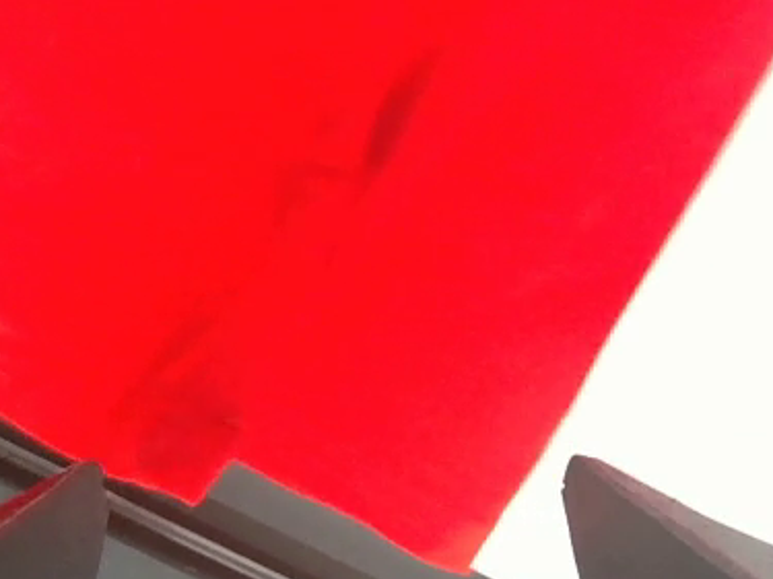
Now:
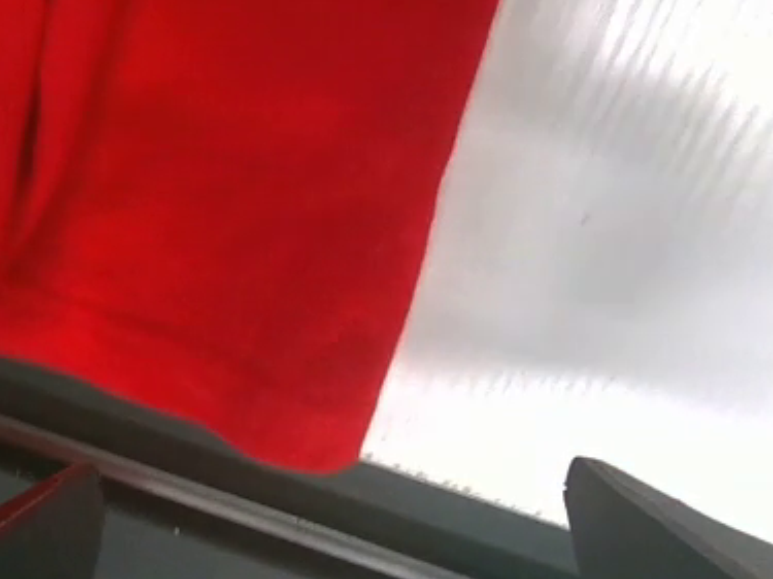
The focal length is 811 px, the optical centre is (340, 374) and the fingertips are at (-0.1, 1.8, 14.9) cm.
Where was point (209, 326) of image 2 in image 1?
[388, 439]
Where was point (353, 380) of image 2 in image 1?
[491, 493]
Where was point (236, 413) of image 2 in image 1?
[399, 517]
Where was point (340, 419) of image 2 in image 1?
[475, 527]
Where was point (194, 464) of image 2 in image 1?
[306, 565]
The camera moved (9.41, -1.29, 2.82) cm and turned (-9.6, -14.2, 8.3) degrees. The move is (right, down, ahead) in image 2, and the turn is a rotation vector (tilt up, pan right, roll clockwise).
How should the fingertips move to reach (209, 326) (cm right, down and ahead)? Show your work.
Match in image 1: (388, 439)
Lens distortion: small
Without the rotation = (388, 439) rotated by (9.6, 14.2, -8.3) degrees = (596, 279)
Shift in x = 596 - 209 = 387 px
Pixels from centre = 596 - 340 = 256 px
Depth = (focal length * move right - pixels from centre * move ahead) / shift = (811 * 9.41 - 256 * 2.82) / 387 = (7631.51 - 721.92) / 387 = 6909.59 / 387 = 17.9 cm
Right of the camera = (x - centre x) * depth / focal length = (209 - 340) * 17.9 / 811 = -2.9 cm
Down from the camera = (y - centre y) * depth / focal length = (326 - 374) * 17.9 / 811 = -1.1 cm
Offset = (right, down, depth) - fingertips = (-2.9, -1.1, 17.9) - (-0.1, 1.8, 14.9) = (-2.8, -2.9, 3.0) cm
Between the fingers? no
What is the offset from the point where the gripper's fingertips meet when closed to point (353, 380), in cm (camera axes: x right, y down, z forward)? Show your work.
Match in image 1: (491, 493)
Lens distortion: small
Without the rotation = (491, 493) rotated by (9.6, 14.2, -8.3) degrees = (718, 320)
Shift in x = 718 - 353 = 365 px
Pixels from centre = 718 - 340 = 378 px
Depth = (focal length * move right - pixels from centre * move ahead) / shift = (811 * 9.41 - 378 * 2.82) / 365 = (7631.51 - 1065.96) / 365 = 6565.55 / 365 = 18.0 cm
Right of the camera = (x - centre x) * depth / focal length = (353 - 340) * 18.0 / 811 = 0.3 cm
Down from the camera = (y - centre y) * depth / focal length = (380 - 374) * 18.0 / 811 = 0.1 cm
Offset = (right, down, depth) - fingertips = (0.3, 0.1, 18.0) - (-0.1, 1.8, 14.9) = (0.4, -1.7, 3.1) cm
Between the fingers? no
